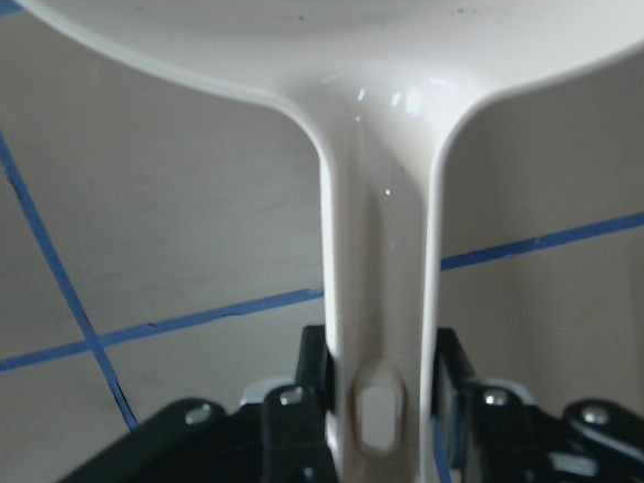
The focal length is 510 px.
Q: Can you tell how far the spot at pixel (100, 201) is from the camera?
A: Depth: 349 millimeters.
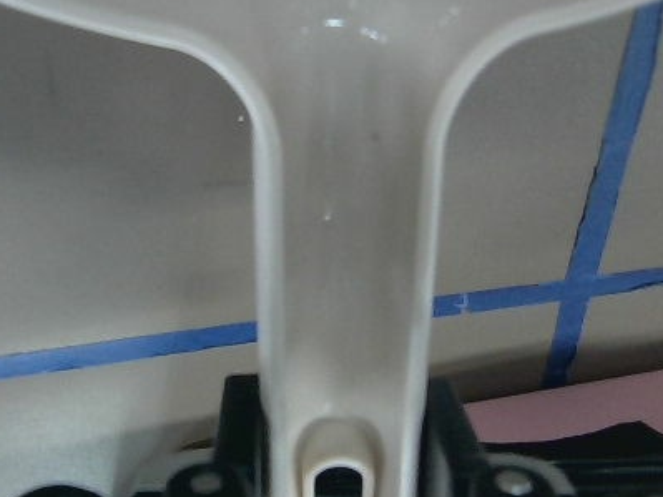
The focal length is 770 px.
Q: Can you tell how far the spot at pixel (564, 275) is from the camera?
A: Depth: 243 millimeters.
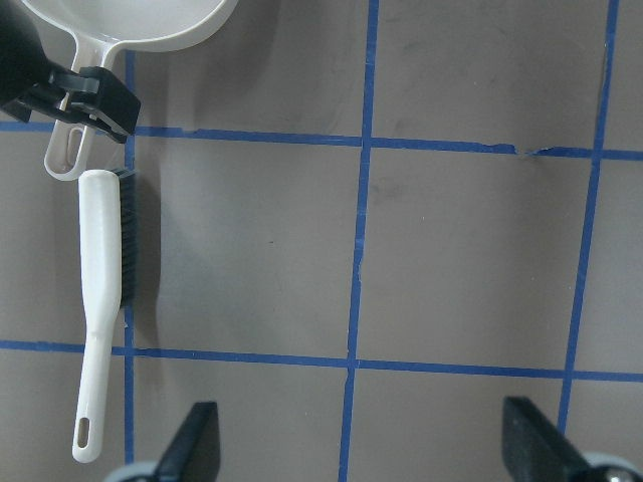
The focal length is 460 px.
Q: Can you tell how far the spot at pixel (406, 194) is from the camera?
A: Depth: 484 millimeters.
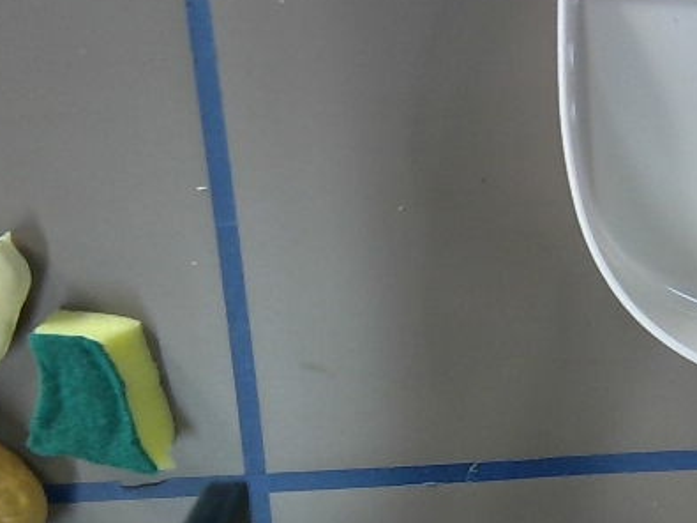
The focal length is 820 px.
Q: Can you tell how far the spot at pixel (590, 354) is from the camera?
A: Depth: 340 millimeters.
